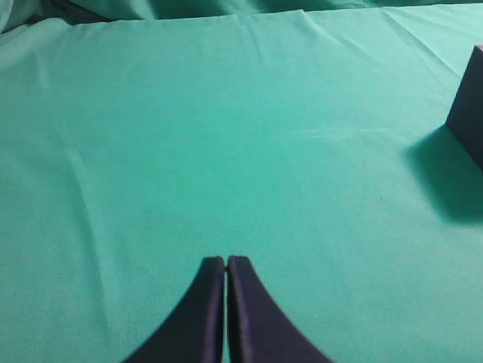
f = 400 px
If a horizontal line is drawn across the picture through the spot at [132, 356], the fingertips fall above it.
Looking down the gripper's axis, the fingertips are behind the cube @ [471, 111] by 25.1 cm.
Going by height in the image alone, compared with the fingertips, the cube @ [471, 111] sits higher.
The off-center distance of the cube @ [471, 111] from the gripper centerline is 21.3 cm to the right.
